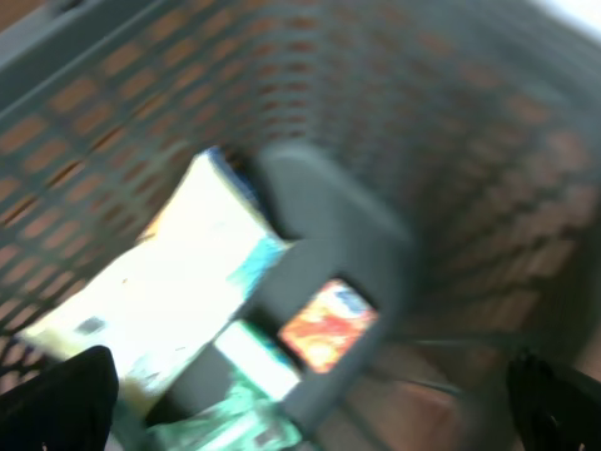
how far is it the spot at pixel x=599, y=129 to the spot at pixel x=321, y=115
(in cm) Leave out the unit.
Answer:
24.4
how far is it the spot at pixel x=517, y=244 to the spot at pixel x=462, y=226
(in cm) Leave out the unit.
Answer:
8.4
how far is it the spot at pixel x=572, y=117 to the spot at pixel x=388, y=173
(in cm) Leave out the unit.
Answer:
18.1
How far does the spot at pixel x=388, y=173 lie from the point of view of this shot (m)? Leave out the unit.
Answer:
0.388
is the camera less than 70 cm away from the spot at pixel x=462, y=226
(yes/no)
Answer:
Yes.
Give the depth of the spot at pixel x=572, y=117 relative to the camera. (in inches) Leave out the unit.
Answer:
8.6
